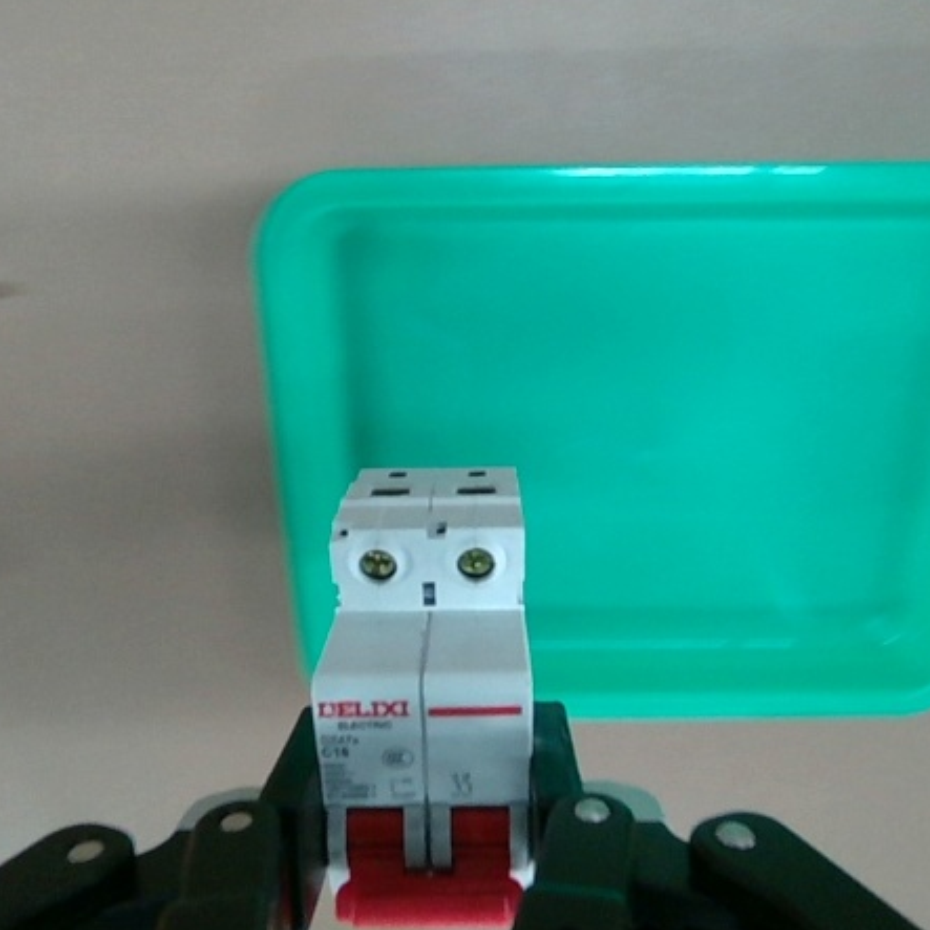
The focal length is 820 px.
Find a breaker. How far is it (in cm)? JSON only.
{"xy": [423, 679], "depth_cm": 13.1}
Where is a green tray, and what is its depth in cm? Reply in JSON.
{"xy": [763, 385], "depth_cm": 36.4}
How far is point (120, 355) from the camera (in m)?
0.367
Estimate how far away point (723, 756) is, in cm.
45.0
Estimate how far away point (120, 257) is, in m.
0.350
